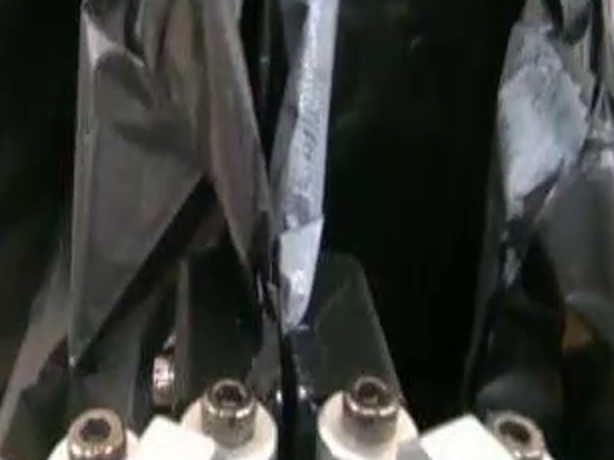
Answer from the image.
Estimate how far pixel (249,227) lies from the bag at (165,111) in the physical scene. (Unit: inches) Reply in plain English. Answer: Estimated: 1.1 in.
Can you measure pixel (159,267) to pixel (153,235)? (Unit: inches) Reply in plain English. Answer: roughly 0.2 in
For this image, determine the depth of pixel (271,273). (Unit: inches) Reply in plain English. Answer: The camera is 4.4 in from pixel (271,273).
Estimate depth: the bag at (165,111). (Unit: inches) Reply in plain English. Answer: Roughly 4.9 in from the viewpoint.
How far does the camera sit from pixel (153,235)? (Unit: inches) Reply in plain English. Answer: Estimated at 4.8 in.
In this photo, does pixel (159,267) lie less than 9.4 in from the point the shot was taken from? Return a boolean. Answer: True
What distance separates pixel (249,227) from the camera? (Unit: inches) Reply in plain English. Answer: Roughly 4.4 in from the viewpoint.
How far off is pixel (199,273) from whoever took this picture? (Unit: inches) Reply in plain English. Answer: 4.7 in.
